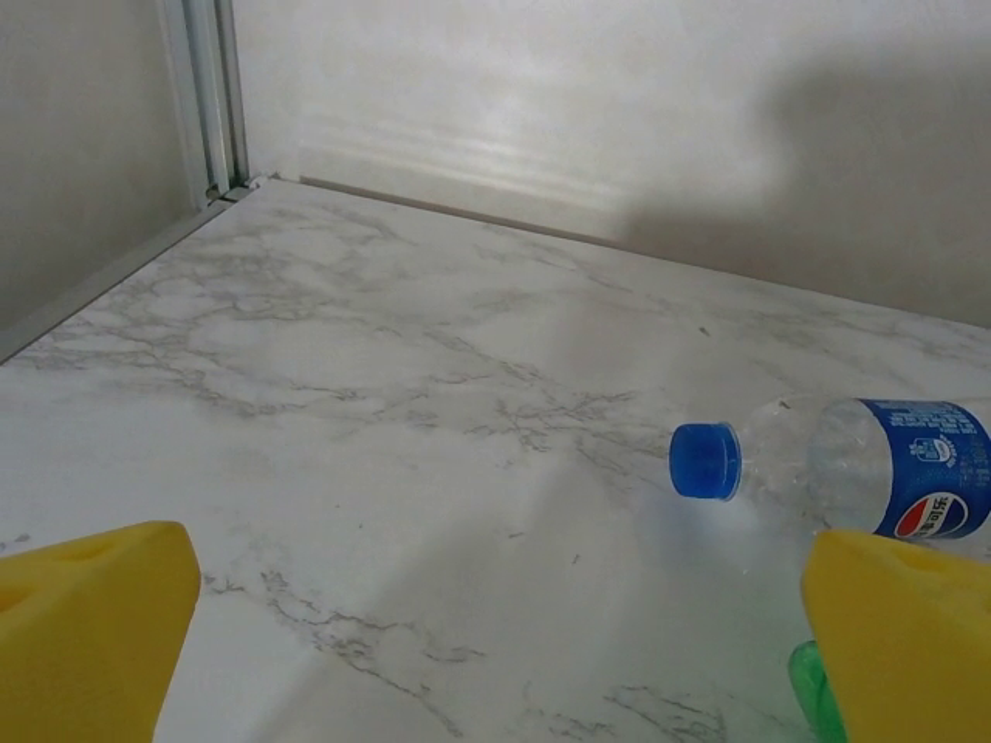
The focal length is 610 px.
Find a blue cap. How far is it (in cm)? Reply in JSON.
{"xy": [703, 460], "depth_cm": 24.0}
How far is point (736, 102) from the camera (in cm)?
41.5
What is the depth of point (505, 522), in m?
0.24
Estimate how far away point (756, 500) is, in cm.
24.2
